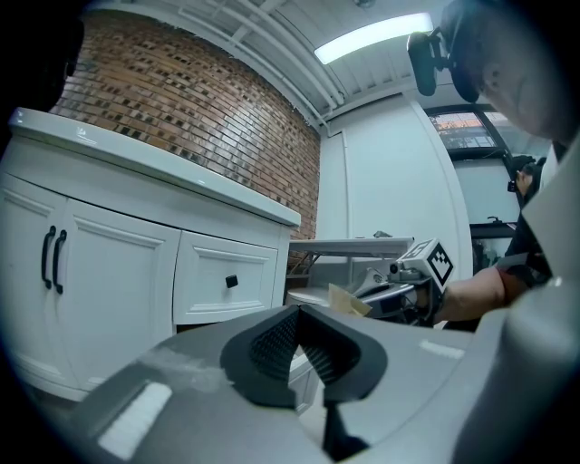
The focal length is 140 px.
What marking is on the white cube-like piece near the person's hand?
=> It has a black-and-white square pattern, like a printed tracking marker.
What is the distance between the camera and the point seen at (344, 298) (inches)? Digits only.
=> 6.3
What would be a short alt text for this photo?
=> Gripper view of a white cabinet and a person
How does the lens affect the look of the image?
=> Wide fisheye distortion with dark corners
